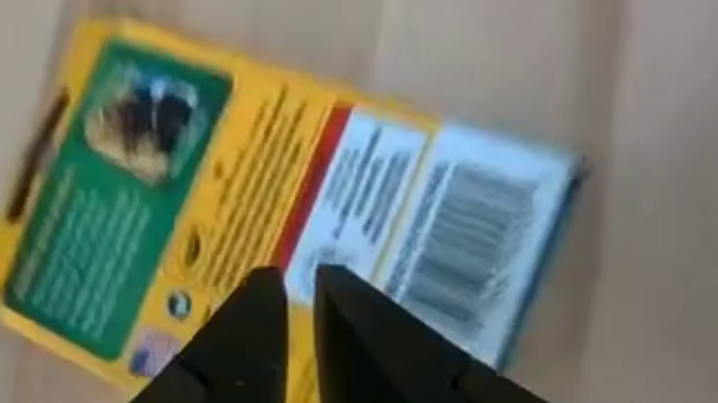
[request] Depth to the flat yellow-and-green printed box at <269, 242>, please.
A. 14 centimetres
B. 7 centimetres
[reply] A
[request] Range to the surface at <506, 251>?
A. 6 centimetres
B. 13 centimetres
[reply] B
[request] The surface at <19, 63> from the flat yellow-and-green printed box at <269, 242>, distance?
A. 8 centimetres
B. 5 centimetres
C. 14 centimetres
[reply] A
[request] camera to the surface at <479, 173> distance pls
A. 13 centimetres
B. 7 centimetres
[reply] A
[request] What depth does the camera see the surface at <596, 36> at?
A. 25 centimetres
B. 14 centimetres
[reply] B
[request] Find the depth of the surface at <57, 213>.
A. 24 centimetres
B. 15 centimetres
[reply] B
